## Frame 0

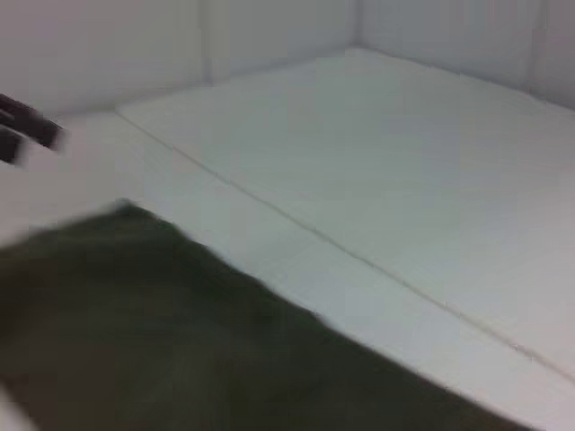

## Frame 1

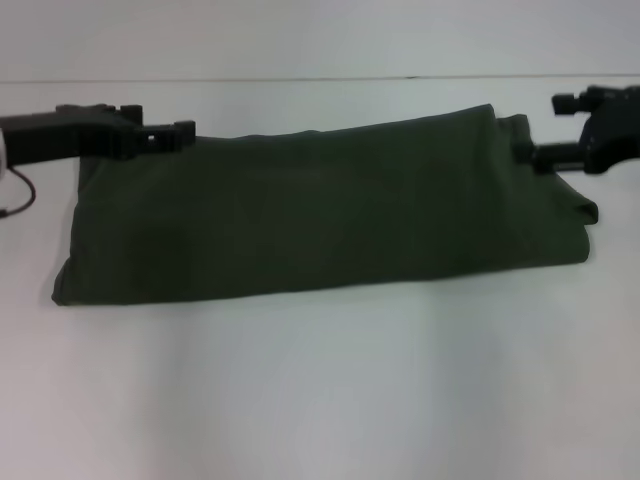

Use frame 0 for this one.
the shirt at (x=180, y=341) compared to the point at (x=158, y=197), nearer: The shirt at (x=180, y=341).
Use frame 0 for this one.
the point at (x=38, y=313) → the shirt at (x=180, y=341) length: 12 cm.
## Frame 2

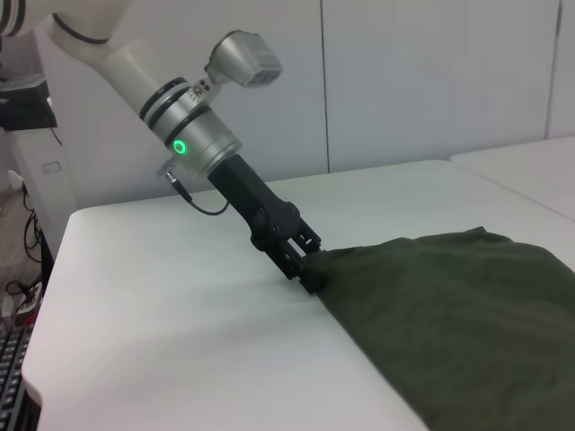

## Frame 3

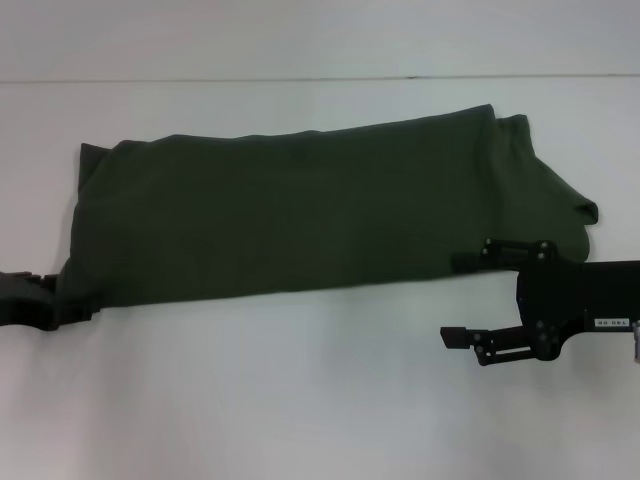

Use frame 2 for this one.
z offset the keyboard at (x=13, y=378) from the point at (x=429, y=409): 36 cm.
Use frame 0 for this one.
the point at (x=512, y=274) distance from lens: 51 cm.
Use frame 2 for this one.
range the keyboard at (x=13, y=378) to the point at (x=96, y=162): 31 cm.
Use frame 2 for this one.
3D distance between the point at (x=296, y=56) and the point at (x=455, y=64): 25 cm.
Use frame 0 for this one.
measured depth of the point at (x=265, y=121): 81 cm.
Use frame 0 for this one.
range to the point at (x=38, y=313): 44 cm.
